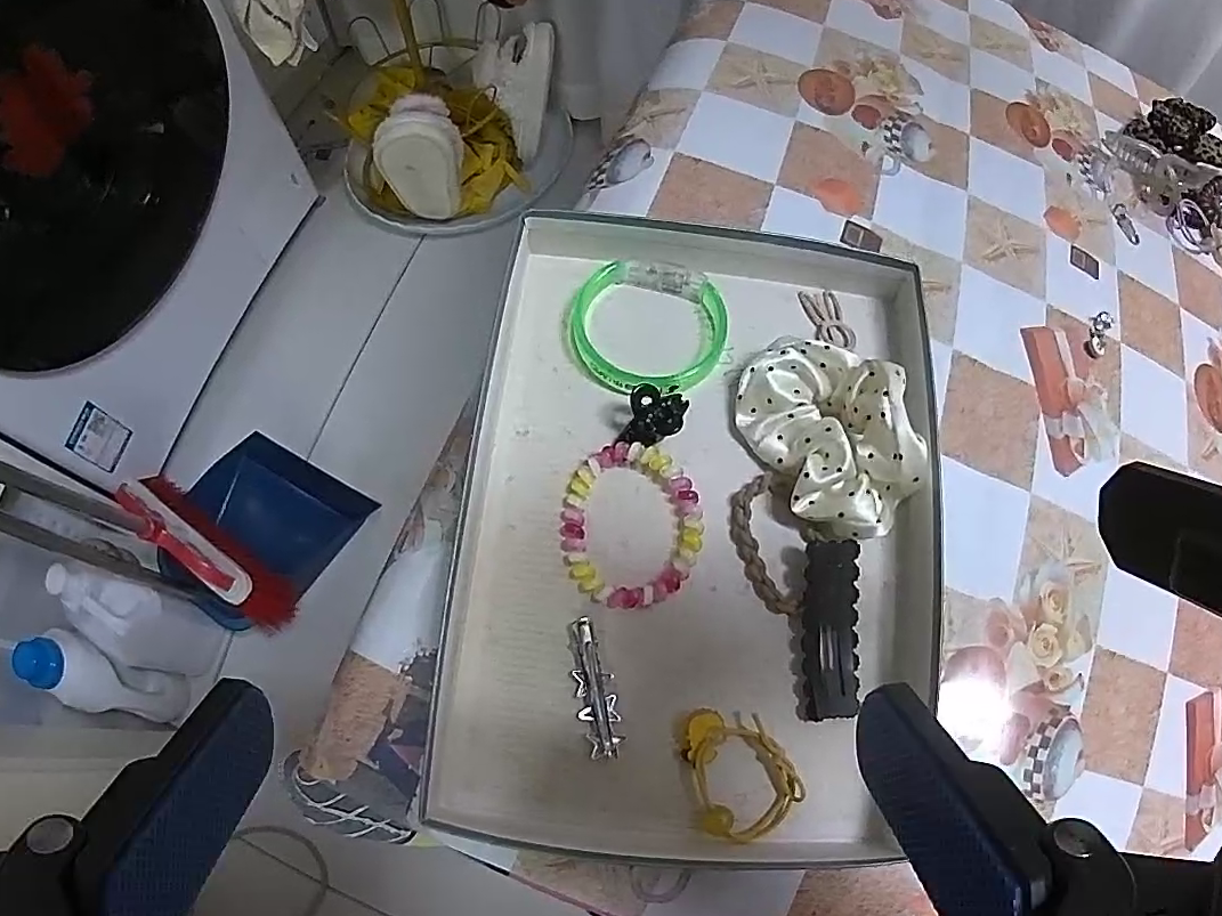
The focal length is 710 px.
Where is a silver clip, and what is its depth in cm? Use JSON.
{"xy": [596, 692], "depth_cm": 29.4}
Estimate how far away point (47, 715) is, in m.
0.616
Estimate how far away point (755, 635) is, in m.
0.303
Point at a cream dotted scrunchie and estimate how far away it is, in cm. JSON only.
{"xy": [835, 424], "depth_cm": 29.7}
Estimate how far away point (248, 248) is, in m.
0.947
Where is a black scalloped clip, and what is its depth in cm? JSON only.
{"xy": [830, 630], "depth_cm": 29.3}
